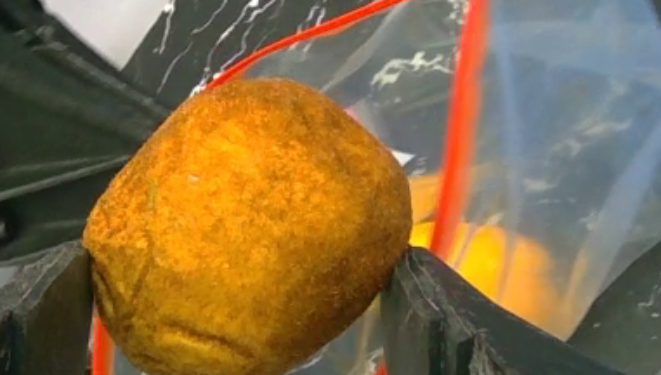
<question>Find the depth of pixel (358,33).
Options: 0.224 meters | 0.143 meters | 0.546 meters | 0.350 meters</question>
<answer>0.546 meters</answer>
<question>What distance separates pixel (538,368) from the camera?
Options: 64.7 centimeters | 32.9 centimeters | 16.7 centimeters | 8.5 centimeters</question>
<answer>8.5 centimeters</answer>
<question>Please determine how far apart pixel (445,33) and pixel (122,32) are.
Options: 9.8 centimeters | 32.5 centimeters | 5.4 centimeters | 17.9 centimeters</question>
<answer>32.5 centimeters</answer>
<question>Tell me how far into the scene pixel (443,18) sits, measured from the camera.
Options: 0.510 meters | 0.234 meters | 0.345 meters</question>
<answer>0.510 meters</answer>
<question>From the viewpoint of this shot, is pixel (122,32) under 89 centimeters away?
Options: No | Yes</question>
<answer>Yes</answer>
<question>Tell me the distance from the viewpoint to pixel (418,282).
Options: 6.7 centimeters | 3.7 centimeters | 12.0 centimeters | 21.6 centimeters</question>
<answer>12.0 centimeters</answer>
